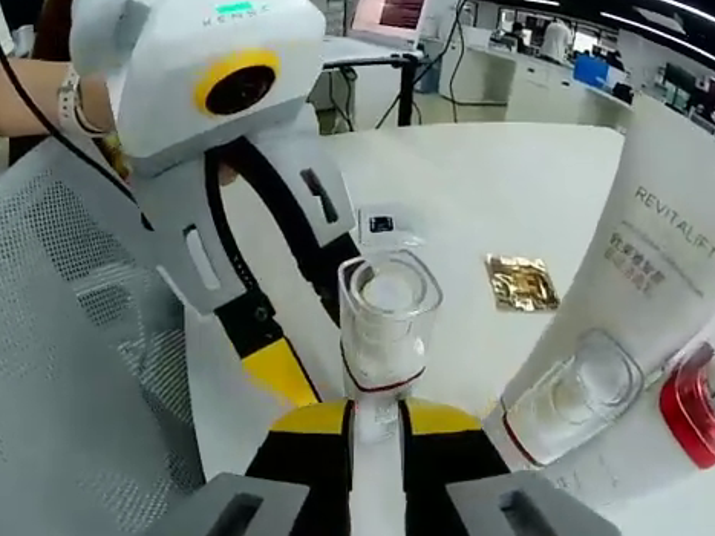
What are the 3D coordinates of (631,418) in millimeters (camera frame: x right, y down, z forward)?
(89, 52, 69)

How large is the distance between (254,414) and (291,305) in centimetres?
9.1

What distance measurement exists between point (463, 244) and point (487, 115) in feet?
10.908

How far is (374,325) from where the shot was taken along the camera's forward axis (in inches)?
3.53

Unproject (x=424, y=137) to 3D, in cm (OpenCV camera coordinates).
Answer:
(11.1, -22.0, 50.4)

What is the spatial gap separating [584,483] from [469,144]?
511 mm

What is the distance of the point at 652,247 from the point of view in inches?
2.52

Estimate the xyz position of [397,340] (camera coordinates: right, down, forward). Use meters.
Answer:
(0.011, 0.021, 0.091)

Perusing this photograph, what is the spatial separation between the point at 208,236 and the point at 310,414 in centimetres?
7.5

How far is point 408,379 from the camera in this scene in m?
0.108

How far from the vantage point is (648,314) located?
67 millimetres

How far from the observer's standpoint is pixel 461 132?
21.03 inches

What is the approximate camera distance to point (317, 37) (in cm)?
7.7

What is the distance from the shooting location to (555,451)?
78mm

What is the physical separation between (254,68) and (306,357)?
18.1cm

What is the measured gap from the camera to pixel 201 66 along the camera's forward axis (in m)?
0.061

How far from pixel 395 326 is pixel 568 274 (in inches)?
10.34

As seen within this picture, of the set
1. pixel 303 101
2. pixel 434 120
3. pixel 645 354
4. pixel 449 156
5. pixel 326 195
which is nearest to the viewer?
pixel 645 354

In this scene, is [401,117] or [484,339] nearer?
[484,339]

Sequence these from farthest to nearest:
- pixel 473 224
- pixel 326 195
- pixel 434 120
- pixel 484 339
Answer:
pixel 434 120
pixel 473 224
pixel 484 339
pixel 326 195

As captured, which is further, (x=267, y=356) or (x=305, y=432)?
(x=267, y=356)

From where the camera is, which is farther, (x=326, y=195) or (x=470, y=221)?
(x=470, y=221)

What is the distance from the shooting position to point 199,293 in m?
0.115
